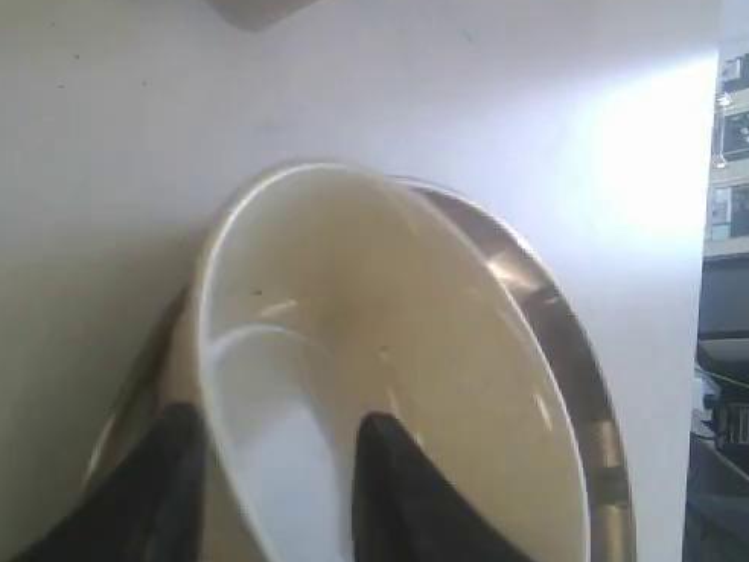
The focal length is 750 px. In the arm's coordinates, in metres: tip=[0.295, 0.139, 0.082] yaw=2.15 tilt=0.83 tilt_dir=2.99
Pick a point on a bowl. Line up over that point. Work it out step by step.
Bowl: pixel (344, 303)
Spot straight below the gripper: (91, 453)
Gap right in the image ≈ 0.079 m
Gap up in the image ≈ 0.044 m
Image right, in the arm's axes = (cos(yaw), sin(yaw)) = (cos(2.15), sin(2.15)) = (-0.547, 0.837)
Image up, in the arm's axes = (-sin(yaw), cos(yaw)) = (-0.837, -0.547)
Move = gap right × image right + gap up × image up = 0.079 × (-0.547, 0.837) + 0.044 × (-0.837, -0.547) = (-0.080, 0.042) m
Goal = tip + move = (0.295, 0.139) + (-0.080, 0.042) = (0.215, 0.181) m
Distance to move = √((-0.080)² + 0.042²) = 0.090 m
Lined up already (within 0.02 m)? 0.090 ≥ 0.02, so no
